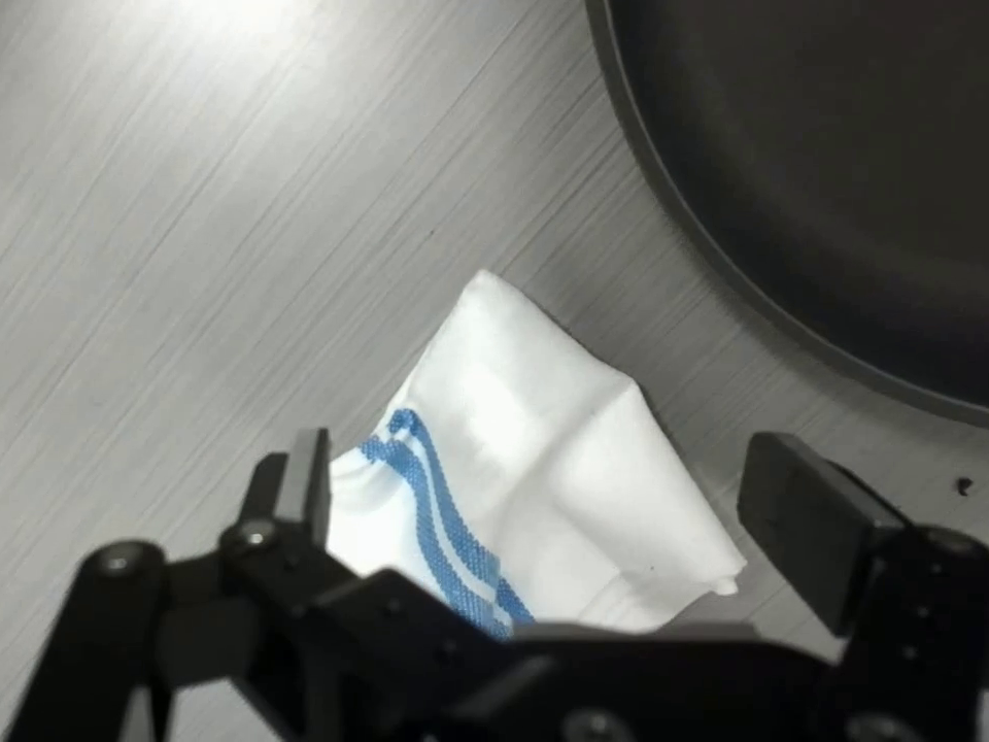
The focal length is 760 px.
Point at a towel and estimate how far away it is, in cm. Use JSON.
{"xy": [555, 442], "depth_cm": 27.7}
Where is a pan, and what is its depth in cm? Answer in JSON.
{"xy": [865, 186], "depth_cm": 25.3}
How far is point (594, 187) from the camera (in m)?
0.267
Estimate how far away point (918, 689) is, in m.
0.080
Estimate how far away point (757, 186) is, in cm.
25.6
